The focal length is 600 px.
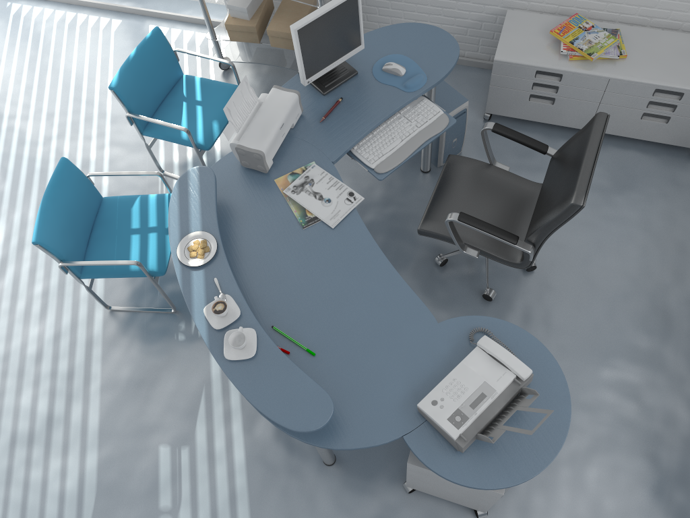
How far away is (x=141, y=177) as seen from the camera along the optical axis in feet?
12.2

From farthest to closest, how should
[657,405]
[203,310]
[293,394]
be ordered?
[657,405]
[203,310]
[293,394]

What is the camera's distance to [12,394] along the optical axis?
308cm

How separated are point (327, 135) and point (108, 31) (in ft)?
8.53

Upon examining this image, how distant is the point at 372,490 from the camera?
8.88 feet

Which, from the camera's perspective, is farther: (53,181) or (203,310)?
(53,181)

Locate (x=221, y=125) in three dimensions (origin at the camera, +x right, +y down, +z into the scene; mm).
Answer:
(-692, -749, 3344)

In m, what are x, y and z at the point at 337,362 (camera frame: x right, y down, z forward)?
(-0.03, 0.38, 2.22)

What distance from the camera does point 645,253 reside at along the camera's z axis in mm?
3170

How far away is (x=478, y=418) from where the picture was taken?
6.57 feet

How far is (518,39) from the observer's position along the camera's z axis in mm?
3348

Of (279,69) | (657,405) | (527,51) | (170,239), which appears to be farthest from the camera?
(279,69)

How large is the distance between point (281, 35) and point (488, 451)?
108 inches

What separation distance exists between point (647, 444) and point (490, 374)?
1154 millimetres

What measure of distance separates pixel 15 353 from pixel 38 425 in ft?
1.47

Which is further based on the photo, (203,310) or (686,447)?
(686,447)

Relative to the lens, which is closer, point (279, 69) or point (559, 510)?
point (559, 510)

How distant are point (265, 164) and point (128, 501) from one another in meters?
1.68

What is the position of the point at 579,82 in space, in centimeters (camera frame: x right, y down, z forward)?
(128, -96, 326)

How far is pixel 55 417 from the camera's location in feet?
9.83

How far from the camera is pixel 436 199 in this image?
2.92m

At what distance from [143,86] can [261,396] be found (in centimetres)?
208

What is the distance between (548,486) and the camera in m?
2.65
